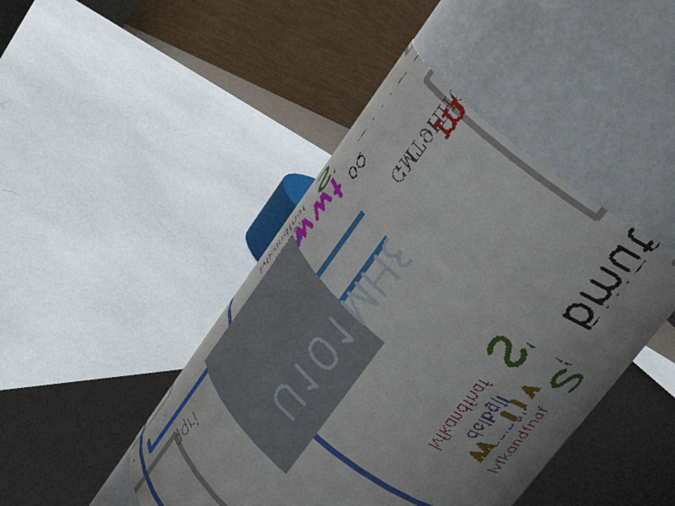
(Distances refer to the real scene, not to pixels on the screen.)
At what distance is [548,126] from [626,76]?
0.034 feet

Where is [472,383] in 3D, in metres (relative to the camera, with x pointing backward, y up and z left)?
(-0.162, -0.016, -0.017)

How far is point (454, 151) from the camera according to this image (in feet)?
0.518

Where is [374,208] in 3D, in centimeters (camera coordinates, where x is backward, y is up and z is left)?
(-16.4, 0.6, -0.5)

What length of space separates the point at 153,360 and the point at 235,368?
99mm

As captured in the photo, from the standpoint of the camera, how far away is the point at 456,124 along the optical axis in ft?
0.519

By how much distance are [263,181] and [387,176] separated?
0.256 m

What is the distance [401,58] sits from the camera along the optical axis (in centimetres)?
17.4

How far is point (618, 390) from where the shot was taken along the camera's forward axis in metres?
0.434

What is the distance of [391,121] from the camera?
0.545 feet

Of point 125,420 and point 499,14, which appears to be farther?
point 125,420

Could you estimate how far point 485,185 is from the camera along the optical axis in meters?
0.156

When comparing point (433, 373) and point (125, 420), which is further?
point (125, 420)

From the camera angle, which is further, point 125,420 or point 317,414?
point 125,420

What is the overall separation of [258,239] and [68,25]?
12.4cm

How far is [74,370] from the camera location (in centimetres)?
24.8

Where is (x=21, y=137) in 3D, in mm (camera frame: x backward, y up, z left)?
(-328, 29, 79)

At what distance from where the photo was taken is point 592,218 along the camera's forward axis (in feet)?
0.507

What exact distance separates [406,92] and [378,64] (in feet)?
11.446

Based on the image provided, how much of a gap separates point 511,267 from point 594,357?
0.059ft

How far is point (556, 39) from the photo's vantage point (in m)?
0.152
